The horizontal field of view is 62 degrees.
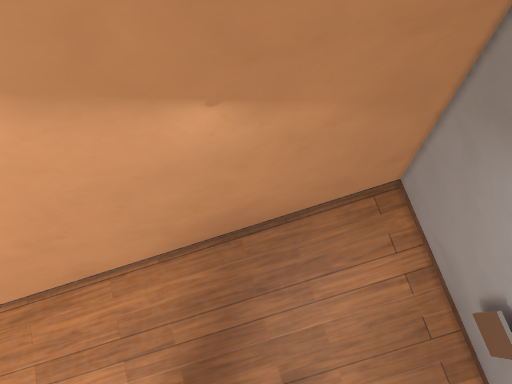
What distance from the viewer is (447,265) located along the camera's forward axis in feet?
7.778

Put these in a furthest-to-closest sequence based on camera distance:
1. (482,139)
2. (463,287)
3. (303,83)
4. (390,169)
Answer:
(390,169), (463,287), (482,139), (303,83)

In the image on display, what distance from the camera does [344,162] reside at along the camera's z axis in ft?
6.906

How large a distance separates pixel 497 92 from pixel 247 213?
1405 mm

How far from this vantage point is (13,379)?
8.726 ft

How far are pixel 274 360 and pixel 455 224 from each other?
4.208 ft

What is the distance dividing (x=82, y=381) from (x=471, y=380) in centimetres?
228.1

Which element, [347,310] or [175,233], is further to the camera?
[347,310]

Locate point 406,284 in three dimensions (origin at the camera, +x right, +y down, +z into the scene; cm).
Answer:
(90.7, 55.8, 256.6)

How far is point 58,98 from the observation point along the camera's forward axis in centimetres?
104.9

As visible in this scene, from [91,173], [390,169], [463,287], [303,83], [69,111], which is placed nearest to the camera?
[69,111]

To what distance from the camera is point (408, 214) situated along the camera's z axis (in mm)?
2690

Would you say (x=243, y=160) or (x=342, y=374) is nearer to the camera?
(x=243, y=160)

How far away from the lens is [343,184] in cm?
245.7

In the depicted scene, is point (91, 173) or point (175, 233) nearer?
point (91, 173)

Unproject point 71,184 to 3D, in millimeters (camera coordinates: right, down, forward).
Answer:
(-646, -26, 1490)

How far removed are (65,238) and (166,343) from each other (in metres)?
1.023

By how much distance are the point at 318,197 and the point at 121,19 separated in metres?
1.848

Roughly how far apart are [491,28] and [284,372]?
80.17 inches

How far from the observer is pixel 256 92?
1282 mm

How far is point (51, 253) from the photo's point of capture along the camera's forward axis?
2111mm

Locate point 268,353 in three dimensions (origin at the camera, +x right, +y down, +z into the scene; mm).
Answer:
(75, 963, 2537)

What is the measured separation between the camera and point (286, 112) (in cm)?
145.3
